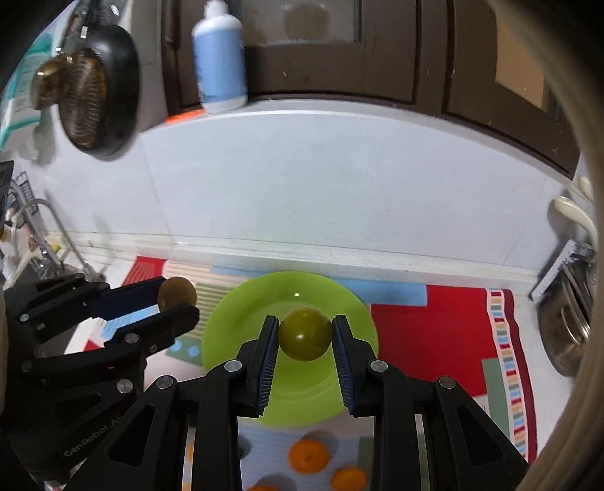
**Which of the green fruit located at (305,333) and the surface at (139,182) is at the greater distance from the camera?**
the surface at (139,182)

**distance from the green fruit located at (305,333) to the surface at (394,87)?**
about 30.0 centimeters

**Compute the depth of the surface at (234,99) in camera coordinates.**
about 21.6 centimeters

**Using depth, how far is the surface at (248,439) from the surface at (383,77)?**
about 45.4 centimeters

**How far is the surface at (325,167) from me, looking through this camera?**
about 25.0 centimeters

